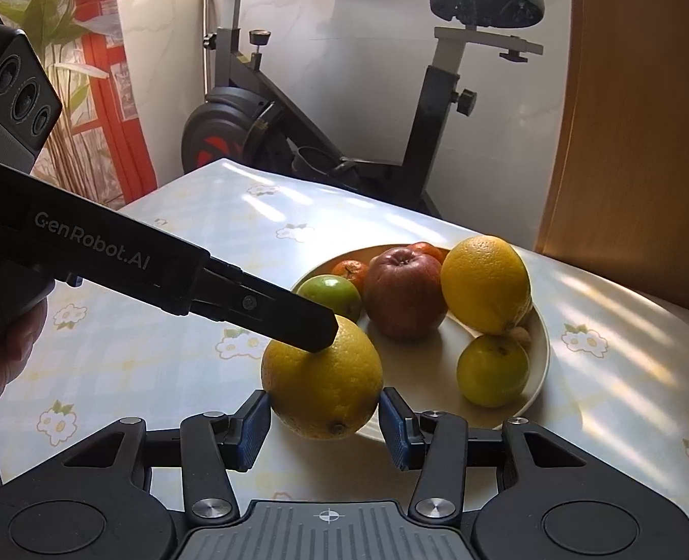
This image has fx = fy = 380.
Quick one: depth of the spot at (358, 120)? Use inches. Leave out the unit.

43.6

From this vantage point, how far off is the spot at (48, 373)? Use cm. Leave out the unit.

25.8

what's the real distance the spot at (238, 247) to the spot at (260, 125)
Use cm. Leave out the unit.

62.0

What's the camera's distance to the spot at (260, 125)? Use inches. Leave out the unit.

35.2

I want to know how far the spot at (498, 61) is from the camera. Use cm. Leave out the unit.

79.5

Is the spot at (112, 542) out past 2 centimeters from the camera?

yes

